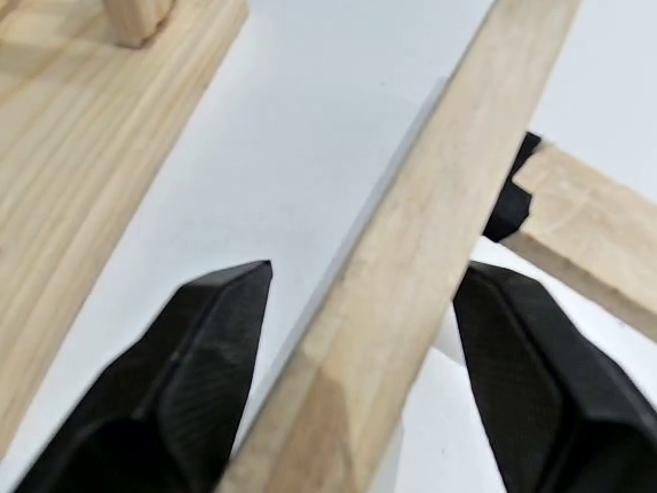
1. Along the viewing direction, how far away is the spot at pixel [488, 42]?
The spot at pixel [488, 42] has a depth from the camera of 0.10 m.
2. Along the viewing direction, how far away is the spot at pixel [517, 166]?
The spot at pixel [517, 166] has a depth from the camera of 0.10 m.
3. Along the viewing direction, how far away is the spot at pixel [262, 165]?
The spot at pixel [262, 165] has a depth from the camera of 0.16 m.
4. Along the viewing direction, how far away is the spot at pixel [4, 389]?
The spot at pixel [4, 389] has a depth from the camera of 0.12 m.
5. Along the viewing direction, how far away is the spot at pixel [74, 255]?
The spot at pixel [74, 255] has a depth from the camera of 0.13 m.
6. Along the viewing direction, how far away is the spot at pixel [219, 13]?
The spot at pixel [219, 13] has a depth from the camera of 0.18 m.
